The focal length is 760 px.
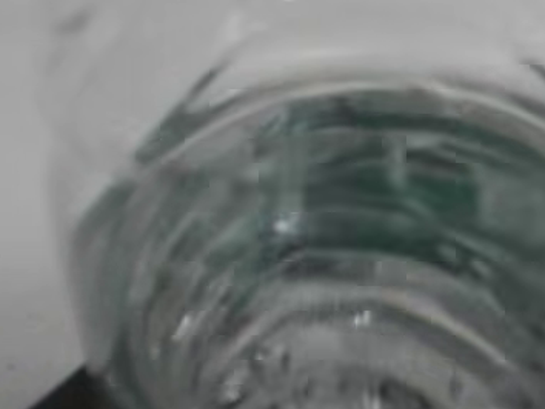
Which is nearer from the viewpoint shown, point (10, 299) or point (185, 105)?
point (10, 299)

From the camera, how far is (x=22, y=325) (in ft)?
0.638

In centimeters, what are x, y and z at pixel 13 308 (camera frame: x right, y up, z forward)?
(-6.2, -2.4, 19.8)

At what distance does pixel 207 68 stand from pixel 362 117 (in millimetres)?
71

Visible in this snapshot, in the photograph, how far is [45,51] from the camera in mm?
299

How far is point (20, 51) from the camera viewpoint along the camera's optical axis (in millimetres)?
300

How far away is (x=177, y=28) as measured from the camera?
313 mm

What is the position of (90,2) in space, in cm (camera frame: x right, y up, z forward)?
(-7.8, 8.7, 33.0)

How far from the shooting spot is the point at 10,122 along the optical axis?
0.262 metres

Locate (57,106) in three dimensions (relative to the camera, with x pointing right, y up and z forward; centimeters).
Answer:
(-7.4, 3.5, 27.2)

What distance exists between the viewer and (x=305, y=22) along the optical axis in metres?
0.316

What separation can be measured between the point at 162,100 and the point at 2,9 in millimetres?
103

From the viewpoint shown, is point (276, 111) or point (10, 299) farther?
point (276, 111)

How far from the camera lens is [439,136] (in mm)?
239

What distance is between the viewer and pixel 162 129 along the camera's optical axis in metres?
0.259

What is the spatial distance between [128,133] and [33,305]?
0.076 metres

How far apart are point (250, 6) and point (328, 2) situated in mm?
35

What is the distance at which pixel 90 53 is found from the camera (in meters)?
0.299

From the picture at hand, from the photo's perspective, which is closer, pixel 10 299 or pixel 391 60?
pixel 10 299

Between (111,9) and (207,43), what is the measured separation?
0.050 metres

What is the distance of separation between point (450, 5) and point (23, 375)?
230mm
